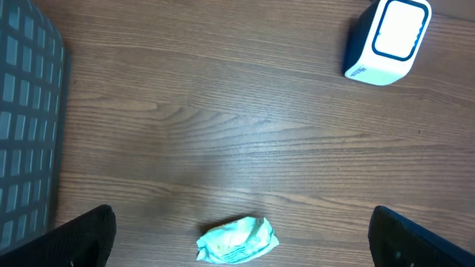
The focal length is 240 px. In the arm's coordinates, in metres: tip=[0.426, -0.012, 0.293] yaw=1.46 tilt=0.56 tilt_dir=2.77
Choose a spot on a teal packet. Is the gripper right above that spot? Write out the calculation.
Teal packet: pixel (236, 242)
Going straight down, the gripper lands at: (208, 170)
Gap right in the image ~ 0.040 m
Gap up in the image ~ -0.101 m
Image right, in the arm's axes = (cos(yaw), sin(yaw)) = (cos(1.46), sin(1.46)) = (0.111, 0.994)
Image up, in the arm's axes = (-sin(yaw), cos(yaw)) = (-0.994, 0.111)
Move = gap right * image right + gap up * image up = 0.040 * (0.111, 0.994) + (-0.101) * (-0.994, 0.111) = (0.105, 0.029) m
Goal = tip + move = (0.426, -0.012) + (0.105, 0.029) = (0.531, 0.017) m
Distance to move = sqrt(0.105**2 + 0.029**2) = 0.109 m
Lined up (within 0.02 m)? 0.109 >= 0.02, so no
